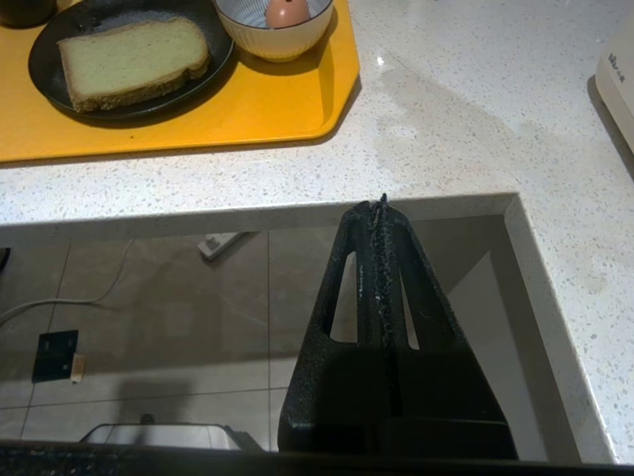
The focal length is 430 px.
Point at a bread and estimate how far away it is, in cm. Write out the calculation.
Position in the image: (129, 63)
Edges: (65, 79), (207, 46)
Size in pixels = sqrt((207 - 65)**2 + (79 - 46)**2) = 146 px
Physical size ~ 13.9 cm
Distance = focal length * physical size / size in pixels = 430 * 13.9 / 146 = 40.9 cm
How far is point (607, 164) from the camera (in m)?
0.389
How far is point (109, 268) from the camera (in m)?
1.324
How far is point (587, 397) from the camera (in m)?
0.298
